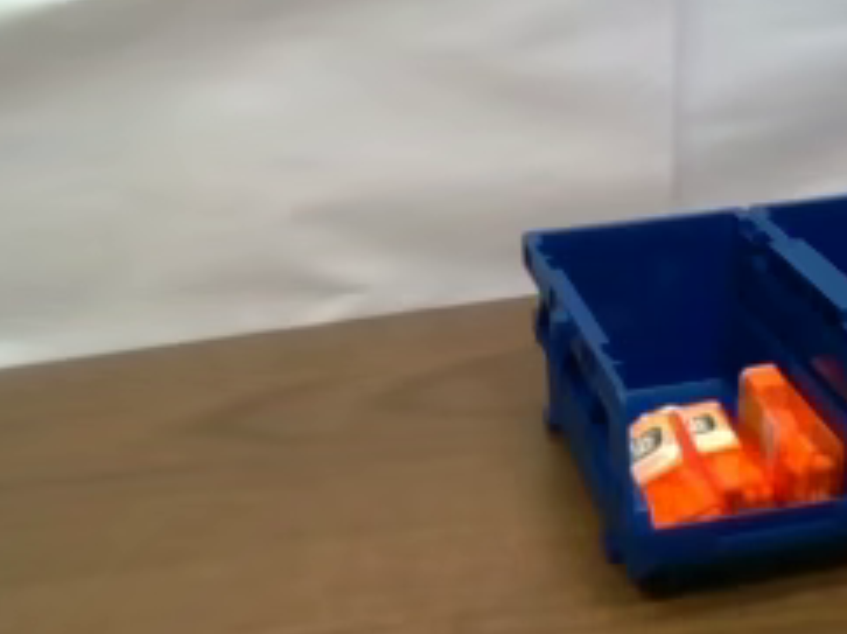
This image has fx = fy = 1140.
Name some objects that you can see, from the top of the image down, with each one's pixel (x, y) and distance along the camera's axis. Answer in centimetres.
orange small box: [799, 450]; 40.2 cm
orange small box: [733, 464]; 40.8 cm
orange small box: [677, 488]; 40.2 cm

